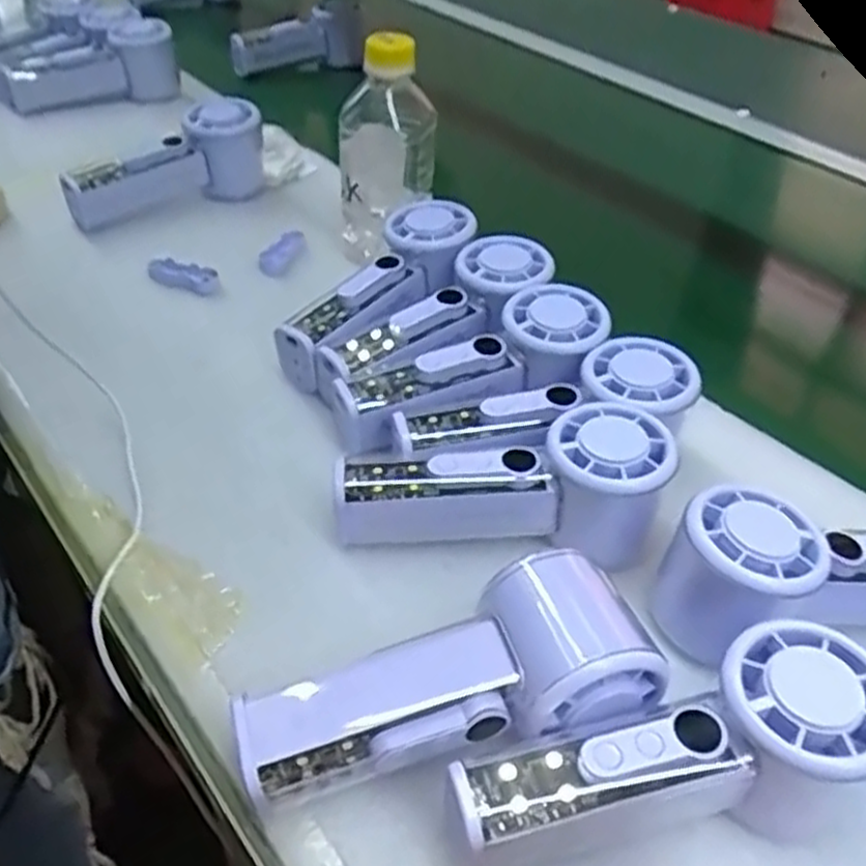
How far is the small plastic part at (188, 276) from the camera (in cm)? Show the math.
Edges: (148, 266), (219, 285)
Real size ≈ 5.0 cm
Apparent size = √((219 − 148)² + (285 − 266)²) = 73 px
Focal length ≈ 810 px
Depth = focal length × real size / apparent size = 810 × 5.0 / 73 = 55.5 cm
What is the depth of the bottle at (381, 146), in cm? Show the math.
Edges: (375, 30), (375, 256)
Real size ≈ 15.3 cm
Apparent size = 256 − 30 = 226 px
Depth = focal length × real size / apparent size = 810 × 15.3 / 226 = 54.8 cm
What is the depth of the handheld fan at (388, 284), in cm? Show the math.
Edges: (289, 380), (465, 206)
Real size ≈ 14.9 cm
Apparent size = √((465 − 289)² + (380 − 206)²) = 247 px
Depth = focal length × real size / apparent size = 810 × 14.9 / 247 = 48.9 cm
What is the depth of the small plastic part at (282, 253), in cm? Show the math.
Edges: (261, 271), (304, 236)
Real size ≈ 3.9 cm
Apparent size = √((304 − 261)² + (271 − 236)²) = 55 px
Depth = focal length × real size / apparent size = 810 × 3.9 / 55 = 57.4 cm
